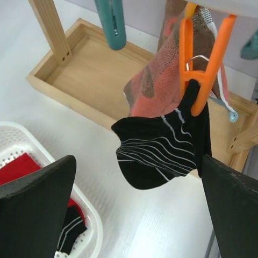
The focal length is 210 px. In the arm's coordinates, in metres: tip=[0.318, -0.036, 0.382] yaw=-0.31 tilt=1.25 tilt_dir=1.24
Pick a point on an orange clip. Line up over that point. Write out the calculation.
Orange clip: at (203, 75)
Going straight down, the gripper lands at: (131, 183)
Gap right in the image ≈ 0.040 m
Gap up in the image ≈ 0.048 m
Image right, in the arm's axes = (cos(yaw), sin(yaw)) = (cos(-0.31), sin(-0.31)) = (0.952, -0.305)
Image up, in the arm's axes = (-sin(yaw), cos(yaw)) = (0.305, 0.952)
Move = gap right × image right + gap up × image up = 0.040 × (0.952, -0.305) + 0.048 × (0.305, 0.952) = (0.053, 0.033) m
Goal = tip + move = (0.318, -0.036) + (0.053, 0.033) = (0.371, -0.003) m
Distance to move = √(0.053² + 0.033²) = 0.062 m
Lined up before moving (within 0.02 m)? 0.062 ≥ 0.02, so no
